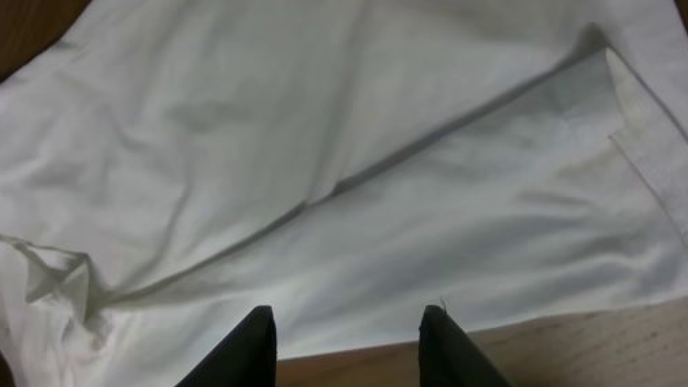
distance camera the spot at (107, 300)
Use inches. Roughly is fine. 15 inches
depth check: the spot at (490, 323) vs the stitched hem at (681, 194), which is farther the spot at (490, 323)
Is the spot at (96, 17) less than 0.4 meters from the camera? yes
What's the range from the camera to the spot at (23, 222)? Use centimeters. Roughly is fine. 39 centimeters
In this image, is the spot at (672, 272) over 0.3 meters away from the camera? no
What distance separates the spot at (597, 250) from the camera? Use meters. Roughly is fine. 0.21 meters
